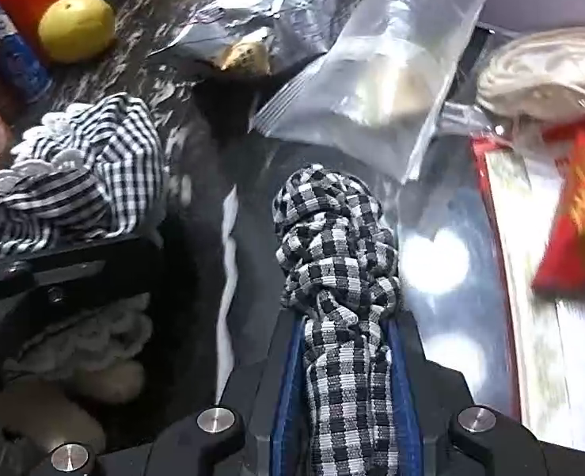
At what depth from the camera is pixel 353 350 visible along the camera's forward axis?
0.343ft

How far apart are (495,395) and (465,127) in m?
0.10

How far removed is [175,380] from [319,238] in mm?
80

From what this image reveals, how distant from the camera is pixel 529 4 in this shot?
17.6 cm

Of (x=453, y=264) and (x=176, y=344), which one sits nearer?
(x=453, y=264)

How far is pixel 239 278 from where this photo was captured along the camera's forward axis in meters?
0.18

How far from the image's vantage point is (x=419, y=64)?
0.17 metres

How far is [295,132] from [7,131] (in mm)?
215

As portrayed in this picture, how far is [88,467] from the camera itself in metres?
0.07

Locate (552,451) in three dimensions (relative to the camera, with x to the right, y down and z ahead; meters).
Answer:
(0.044, 0.038, 0.070)

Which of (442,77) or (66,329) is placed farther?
(442,77)

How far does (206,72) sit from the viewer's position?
8.49 inches

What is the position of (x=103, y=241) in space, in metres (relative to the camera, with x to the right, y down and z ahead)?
(-0.056, 0.002, 0.136)

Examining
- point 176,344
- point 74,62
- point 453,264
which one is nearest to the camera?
point 453,264

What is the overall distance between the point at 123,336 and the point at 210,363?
3.1cm

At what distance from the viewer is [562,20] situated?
0.17m

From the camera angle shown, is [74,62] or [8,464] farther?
[74,62]

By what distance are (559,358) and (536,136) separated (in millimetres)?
81

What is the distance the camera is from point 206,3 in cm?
32.8

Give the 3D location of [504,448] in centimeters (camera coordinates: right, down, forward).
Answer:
(3.4, 3.6, 7.0)

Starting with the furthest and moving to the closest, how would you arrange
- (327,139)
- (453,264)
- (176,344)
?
(327,139), (176,344), (453,264)

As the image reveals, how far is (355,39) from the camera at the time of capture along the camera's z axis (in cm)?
18.2

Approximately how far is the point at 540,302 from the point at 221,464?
9.5 centimetres
